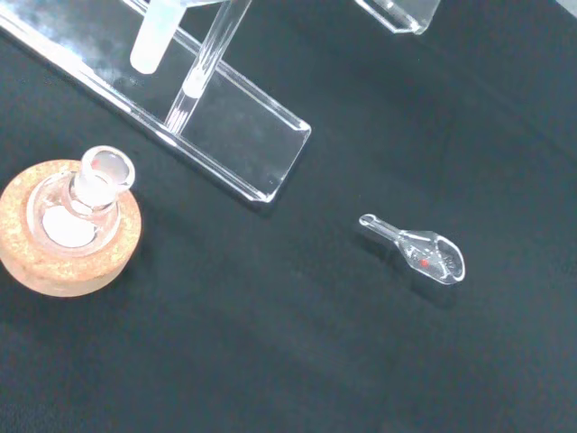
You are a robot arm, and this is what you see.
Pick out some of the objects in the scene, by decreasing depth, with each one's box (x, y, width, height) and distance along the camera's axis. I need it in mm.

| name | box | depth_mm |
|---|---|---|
| clear acrylic stand | [0, 0, 311, 203] | 440 |
| clear glass flask | [27, 146, 108, 111] | 309 |
| round cork ring | [0, 160, 142, 137] | 304 |

